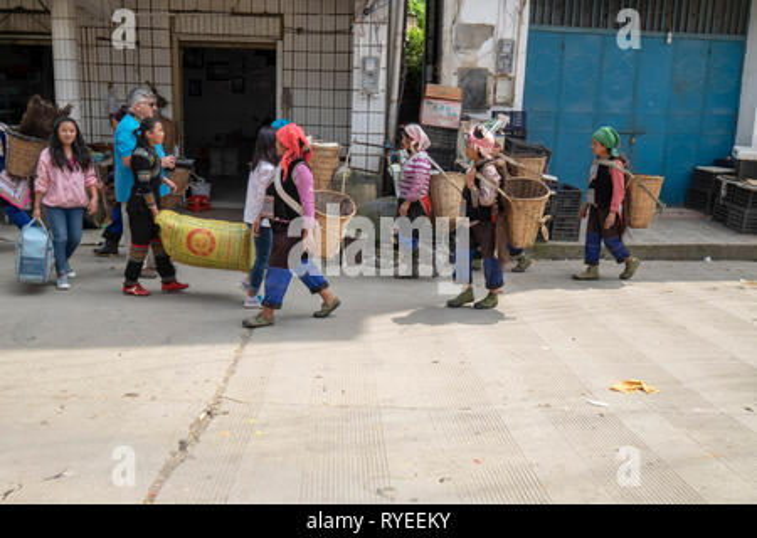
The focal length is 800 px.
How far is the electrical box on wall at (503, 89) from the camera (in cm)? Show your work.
Edges: (504, 76), (504, 105)
Real size: about 37.3 cm
Size in pixels = 105 - 76 = 29 px
Depth = focal length * real size / size in pixels = 800 * 37.3 / 29 = 1029.0 cm
